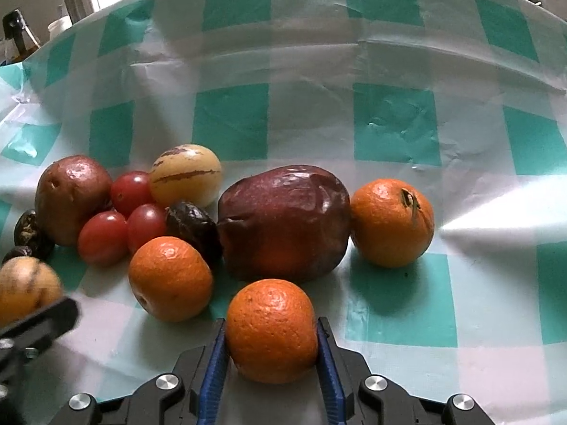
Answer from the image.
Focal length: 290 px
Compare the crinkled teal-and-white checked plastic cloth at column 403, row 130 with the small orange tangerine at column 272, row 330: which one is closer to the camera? The small orange tangerine
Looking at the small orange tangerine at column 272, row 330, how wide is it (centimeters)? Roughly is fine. 3 cm
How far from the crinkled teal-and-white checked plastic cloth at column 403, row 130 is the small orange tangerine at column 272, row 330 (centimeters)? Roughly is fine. 15 cm
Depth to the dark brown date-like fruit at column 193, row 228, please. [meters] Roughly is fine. 0.14 m
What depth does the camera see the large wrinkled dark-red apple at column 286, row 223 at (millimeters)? 118 mm
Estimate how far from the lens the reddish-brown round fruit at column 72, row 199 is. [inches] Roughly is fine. 6 in
